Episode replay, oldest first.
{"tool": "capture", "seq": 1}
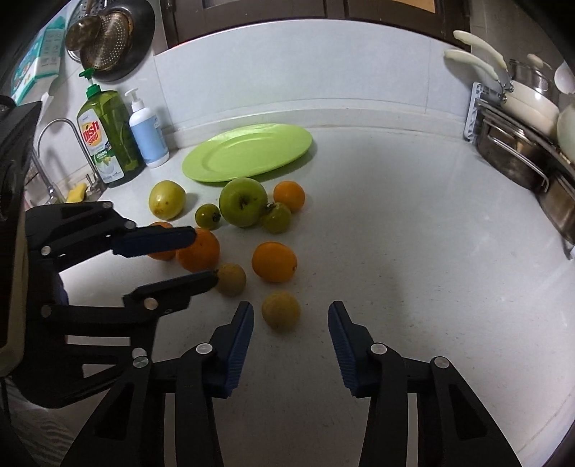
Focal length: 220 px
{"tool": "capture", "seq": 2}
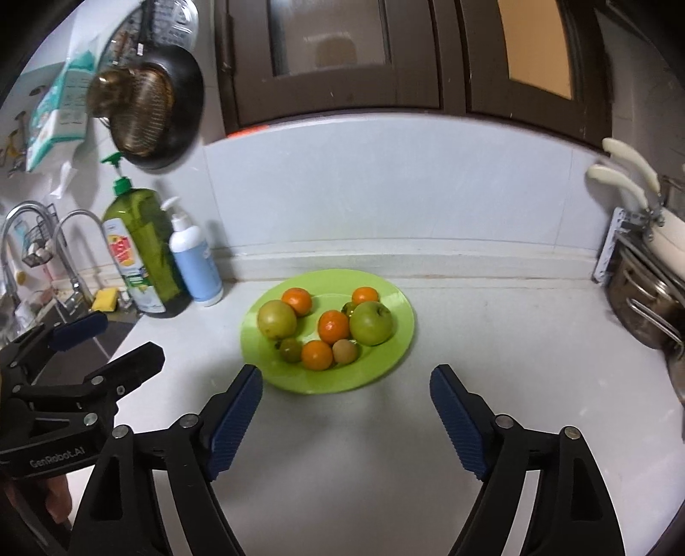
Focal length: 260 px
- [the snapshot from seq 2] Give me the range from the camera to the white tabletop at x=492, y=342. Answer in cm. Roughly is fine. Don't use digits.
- Twenty-nine centimetres
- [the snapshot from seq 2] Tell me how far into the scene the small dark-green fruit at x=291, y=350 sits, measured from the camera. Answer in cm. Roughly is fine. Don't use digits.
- Twenty-eight centimetres
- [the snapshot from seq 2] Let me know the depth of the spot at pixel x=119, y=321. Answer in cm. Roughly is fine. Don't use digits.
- Forty-two centimetres
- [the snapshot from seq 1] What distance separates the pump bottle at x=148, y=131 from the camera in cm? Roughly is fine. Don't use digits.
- Thirty-three centimetres
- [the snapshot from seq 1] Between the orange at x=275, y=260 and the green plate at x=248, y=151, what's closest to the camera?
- The orange
